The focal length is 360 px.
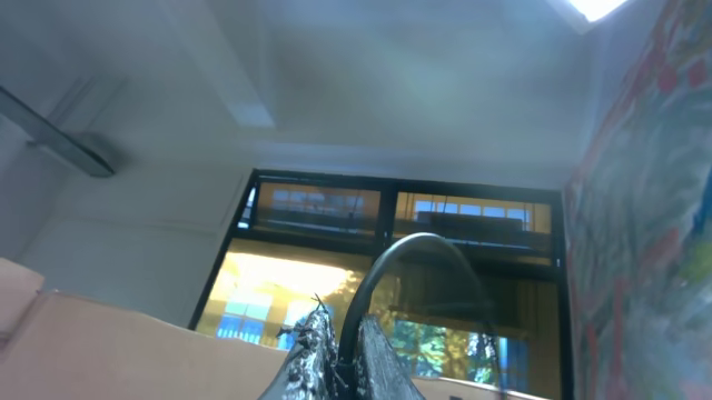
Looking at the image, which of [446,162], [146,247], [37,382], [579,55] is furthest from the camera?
[146,247]

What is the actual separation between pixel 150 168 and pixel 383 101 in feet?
8.628

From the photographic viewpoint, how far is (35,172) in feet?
11.562

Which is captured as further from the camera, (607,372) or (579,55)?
(579,55)

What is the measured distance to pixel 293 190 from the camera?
330.5 cm

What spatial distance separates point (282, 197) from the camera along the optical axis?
329.8 centimetres

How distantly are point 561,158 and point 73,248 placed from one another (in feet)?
13.903

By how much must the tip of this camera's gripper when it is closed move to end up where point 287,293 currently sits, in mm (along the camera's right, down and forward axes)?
(-511, 719, 2733)

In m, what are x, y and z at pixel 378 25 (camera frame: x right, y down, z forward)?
(0.154, -1.025, 2.130)

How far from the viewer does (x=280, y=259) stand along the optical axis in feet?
9.824

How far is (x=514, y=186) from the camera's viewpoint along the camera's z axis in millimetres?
2739

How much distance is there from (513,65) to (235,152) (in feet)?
8.032

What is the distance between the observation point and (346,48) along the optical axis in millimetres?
2305

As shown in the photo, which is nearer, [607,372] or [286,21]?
[607,372]

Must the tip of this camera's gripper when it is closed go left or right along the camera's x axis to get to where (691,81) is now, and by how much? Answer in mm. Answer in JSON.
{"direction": "right", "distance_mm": 1162}

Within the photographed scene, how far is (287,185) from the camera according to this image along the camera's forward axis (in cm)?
334.4

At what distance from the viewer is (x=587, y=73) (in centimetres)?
199.6

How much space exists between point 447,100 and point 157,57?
233.2cm

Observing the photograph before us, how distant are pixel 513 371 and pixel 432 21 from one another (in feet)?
7.002

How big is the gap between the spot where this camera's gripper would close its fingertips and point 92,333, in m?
0.911

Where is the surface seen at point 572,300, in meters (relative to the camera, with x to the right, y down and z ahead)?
(1.333, 0.624, 2.174)

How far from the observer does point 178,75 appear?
2.993m

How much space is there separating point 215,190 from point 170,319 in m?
1.190

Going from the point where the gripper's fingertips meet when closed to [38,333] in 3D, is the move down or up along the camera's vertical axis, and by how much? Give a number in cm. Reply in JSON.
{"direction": "down", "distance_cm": 27.2}

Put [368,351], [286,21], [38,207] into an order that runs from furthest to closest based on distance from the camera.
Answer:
[38,207] → [286,21] → [368,351]

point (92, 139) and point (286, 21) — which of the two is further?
point (92, 139)

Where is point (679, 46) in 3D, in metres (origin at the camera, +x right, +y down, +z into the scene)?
(1.226, -0.571, 1.346)
